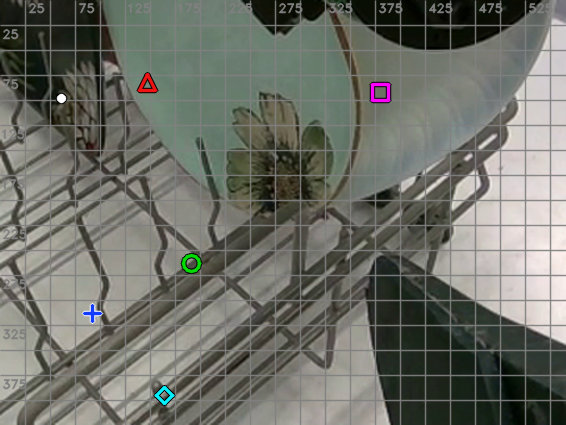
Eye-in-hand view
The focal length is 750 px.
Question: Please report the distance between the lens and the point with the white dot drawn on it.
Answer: about 20.8 inches

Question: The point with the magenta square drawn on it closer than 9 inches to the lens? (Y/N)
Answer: N

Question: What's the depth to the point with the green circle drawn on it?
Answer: about 19.3 inches

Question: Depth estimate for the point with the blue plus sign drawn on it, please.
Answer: about 19.2 inches

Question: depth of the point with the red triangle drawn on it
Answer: about 18.9 inches

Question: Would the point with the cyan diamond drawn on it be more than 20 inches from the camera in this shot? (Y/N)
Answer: N

